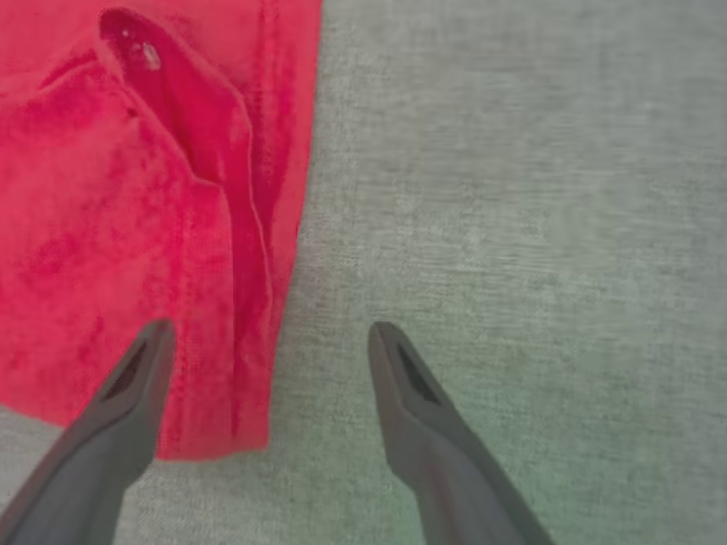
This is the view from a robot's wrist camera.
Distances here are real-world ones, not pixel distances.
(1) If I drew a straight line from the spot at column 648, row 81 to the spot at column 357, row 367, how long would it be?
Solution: 10.3 cm.
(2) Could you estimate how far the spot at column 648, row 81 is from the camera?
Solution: 13.6 cm.
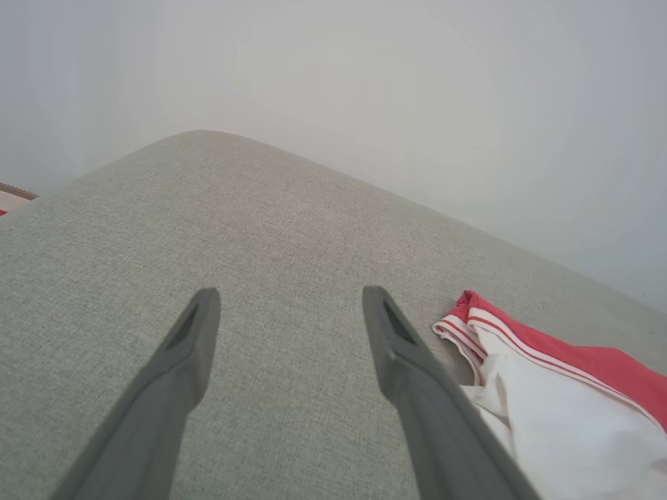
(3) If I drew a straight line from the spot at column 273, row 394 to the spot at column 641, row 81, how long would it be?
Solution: 64.9 cm.
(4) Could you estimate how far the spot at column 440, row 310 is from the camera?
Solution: 30.2 cm.
